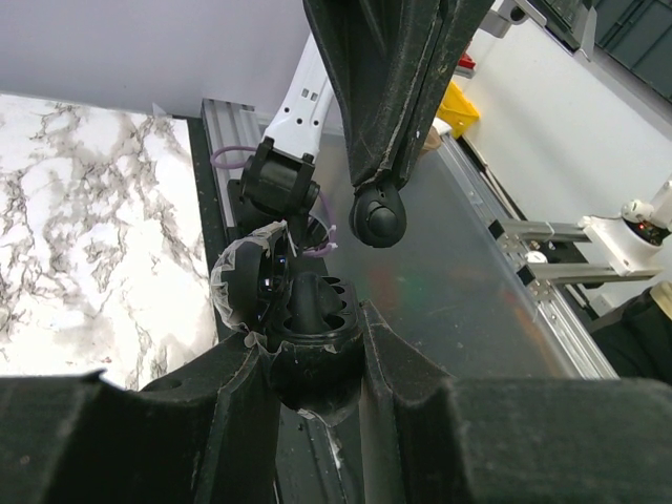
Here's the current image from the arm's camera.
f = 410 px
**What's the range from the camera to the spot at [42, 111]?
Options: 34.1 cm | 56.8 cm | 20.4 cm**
56.8 cm

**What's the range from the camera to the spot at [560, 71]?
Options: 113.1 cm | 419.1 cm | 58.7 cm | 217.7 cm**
217.7 cm

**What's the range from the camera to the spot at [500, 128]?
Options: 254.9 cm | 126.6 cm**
254.9 cm

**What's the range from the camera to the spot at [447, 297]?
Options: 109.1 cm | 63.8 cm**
63.8 cm

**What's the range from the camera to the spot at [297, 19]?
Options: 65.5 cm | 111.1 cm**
65.5 cm

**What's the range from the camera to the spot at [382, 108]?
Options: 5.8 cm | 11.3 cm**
11.3 cm

